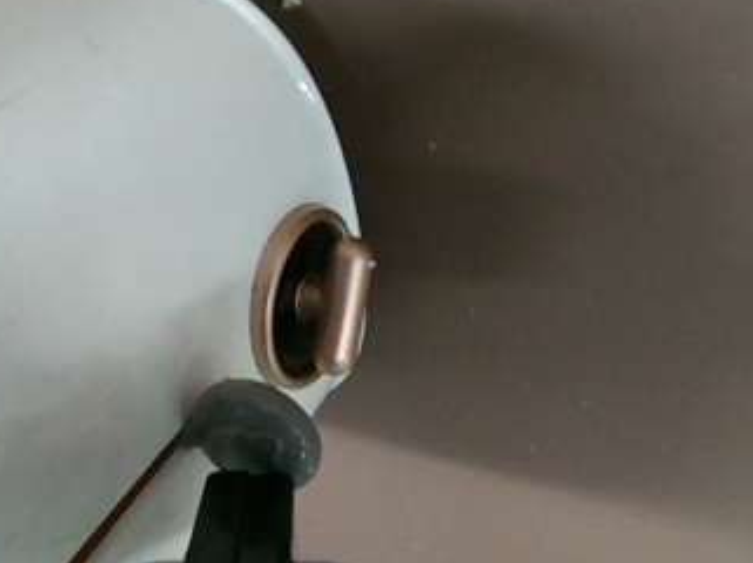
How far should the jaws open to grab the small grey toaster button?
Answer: 15 millimeters.
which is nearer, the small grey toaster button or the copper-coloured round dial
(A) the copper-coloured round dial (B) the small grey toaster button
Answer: (B) the small grey toaster button
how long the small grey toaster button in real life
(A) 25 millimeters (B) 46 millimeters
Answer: (A) 25 millimeters
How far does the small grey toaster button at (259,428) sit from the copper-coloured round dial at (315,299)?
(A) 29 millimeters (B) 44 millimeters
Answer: (B) 44 millimeters
